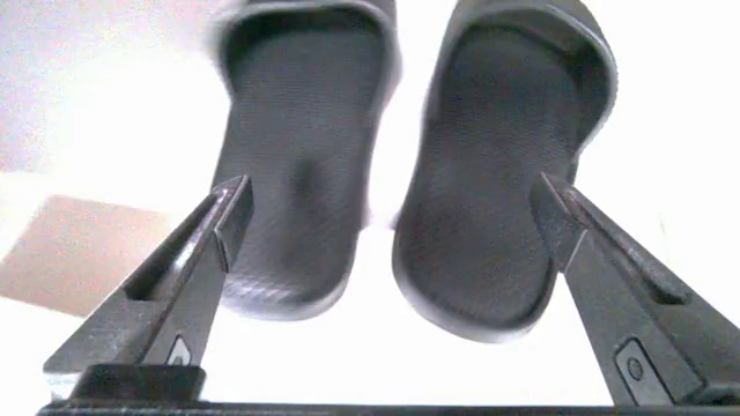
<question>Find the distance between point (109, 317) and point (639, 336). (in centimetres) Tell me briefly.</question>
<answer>Measured in 3D, the distance from point (109, 317) to point (639, 336) is 10.5 cm.</answer>
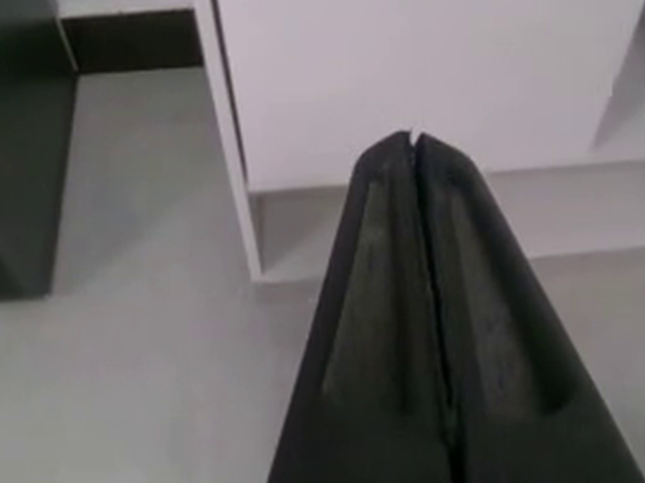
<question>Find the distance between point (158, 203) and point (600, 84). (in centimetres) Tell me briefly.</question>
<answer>Measured in 3D, the distance from point (158, 203) to point (600, 84) is 32.2 cm.</answer>
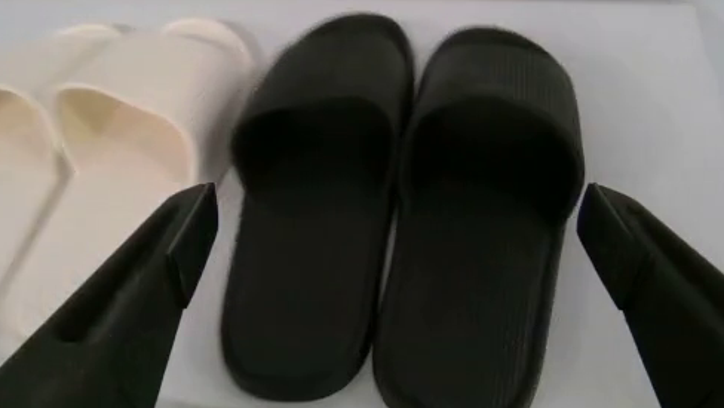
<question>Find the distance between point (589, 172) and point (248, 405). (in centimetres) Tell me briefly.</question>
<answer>Measured in 3D, the distance from point (589, 172) to point (248, 405) is 24.3 cm.</answer>
